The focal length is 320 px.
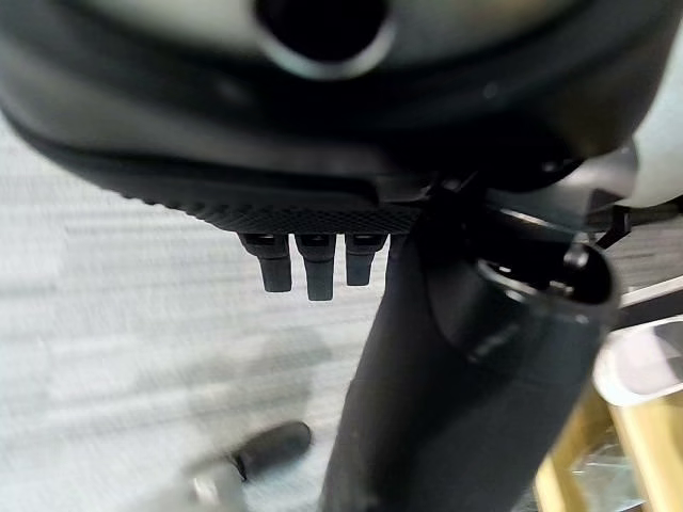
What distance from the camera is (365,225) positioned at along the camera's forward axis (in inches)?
3.47

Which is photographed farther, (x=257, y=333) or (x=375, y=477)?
(x=257, y=333)

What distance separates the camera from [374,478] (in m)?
0.07

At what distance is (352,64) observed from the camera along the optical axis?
0.04 m

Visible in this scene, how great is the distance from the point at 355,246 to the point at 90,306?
1.971 feet

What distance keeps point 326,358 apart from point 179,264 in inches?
12.14

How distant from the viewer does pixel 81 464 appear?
19.05 inches

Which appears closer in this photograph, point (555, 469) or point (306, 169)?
point (306, 169)

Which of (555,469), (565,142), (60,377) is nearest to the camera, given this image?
(565,142)

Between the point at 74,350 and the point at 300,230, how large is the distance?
0.62m

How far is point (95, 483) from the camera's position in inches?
19.00

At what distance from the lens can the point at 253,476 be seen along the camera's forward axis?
0.52 m

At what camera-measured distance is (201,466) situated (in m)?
0.51

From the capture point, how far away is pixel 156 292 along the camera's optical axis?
552 millimetres

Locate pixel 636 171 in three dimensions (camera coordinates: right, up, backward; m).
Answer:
(0.050, 0.017, -0.057)

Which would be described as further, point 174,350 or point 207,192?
point 174,350

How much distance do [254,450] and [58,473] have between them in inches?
11.24

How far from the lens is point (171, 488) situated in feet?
1.64

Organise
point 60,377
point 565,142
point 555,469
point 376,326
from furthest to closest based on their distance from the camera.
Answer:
point 555,469
point 60,377
point 376,326
point 565,142

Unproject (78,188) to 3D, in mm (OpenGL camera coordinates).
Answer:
(-485, 140, -562)

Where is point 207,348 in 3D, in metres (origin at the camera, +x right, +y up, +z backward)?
(-0.254, -0.136, -0.550)

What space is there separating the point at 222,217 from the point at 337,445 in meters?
0.07

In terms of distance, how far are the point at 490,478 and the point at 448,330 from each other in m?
0.03
